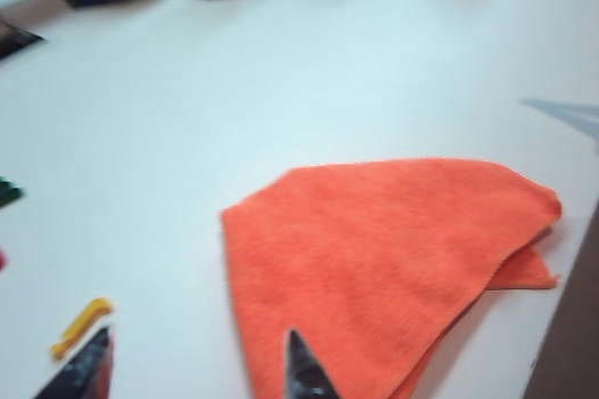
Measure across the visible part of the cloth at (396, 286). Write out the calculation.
True span ≈ 18.8 cm
Edge pixels: (232, 298), (551, 276)
Apparent span = √((551 - 232)² + (298 - 276)²) = 320 px
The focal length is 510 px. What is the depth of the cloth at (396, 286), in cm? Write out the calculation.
Depth = focal length · true span / apparent span = 510 · 18.8 / 320 = 30.0 cm
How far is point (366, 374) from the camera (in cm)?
25.4
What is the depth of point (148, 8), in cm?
64.1
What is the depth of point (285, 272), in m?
0.302
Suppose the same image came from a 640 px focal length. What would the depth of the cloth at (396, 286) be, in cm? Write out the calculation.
Depth = focal length · true span / apparent span = 640 · 18.8 / 320 = 37.6 cm
